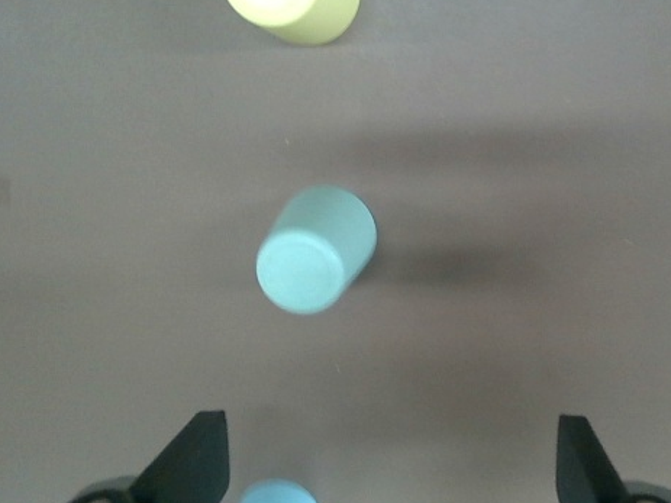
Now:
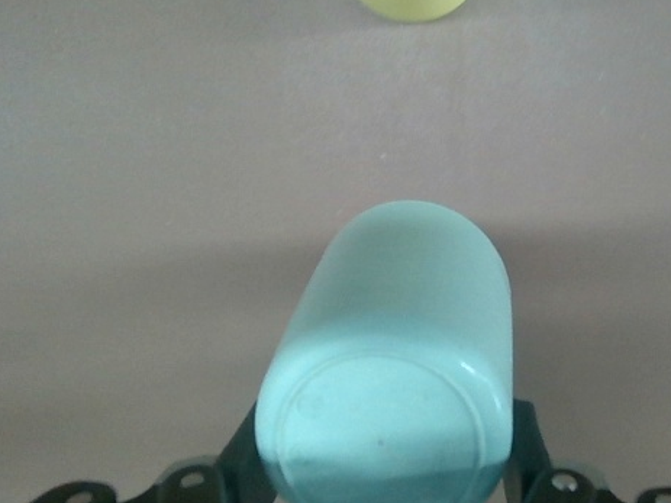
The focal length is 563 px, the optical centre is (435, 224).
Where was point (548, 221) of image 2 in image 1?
[403, 188]
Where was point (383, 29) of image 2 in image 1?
[284, 48]
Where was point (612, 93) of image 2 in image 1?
[448, 101]
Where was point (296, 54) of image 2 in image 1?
[222, 64]
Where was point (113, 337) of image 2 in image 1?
[102, 258]
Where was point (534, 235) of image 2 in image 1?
[393, 198]
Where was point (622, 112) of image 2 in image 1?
[455, 114]
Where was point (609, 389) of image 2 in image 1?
[445, 302]
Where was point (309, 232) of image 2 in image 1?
[237, 191]
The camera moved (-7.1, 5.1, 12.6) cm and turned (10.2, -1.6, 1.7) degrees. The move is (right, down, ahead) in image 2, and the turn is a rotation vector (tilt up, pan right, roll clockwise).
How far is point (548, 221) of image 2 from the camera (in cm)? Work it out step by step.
Same point in image 1: (403, 188)
Lens distortion: small
With the camera's turn undone = (403, 188) rotated by (-10.2, 1.6, -1.7) degrees = (419, 289)
Shift in x = 419 - 548 = -129 px
Pixels from centre = 419 - 435 = -16 px
Depth = (focal length * move right - pixels from centre * move ahead) / shift = (563 * (-7.1) - (-16) * 12.6) / (-129) = (-3997.3 - (-201.6)) / (-129) = -3795.7 / (-129) = 29.4 cm
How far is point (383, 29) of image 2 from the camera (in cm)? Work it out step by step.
Same point in image 1: (284, 48)
Lens distortion: small
With the camera's turn undone = (284, 48) rotated by (-10.2, 1.6, -1.7) degrees = (303, 158)
Shift in y = 158 - 29 = 129 px
Pixels from centre = 158 - 224 = -66 px
Depth = (focal length * move down - pixels from centre * move ahead) / shift = (563 * 5.1 - (-66) * 12.6) / 129 = (2871.3 - (-831.6)) / 129 = 3702.9 / 129 = 28.7 cm
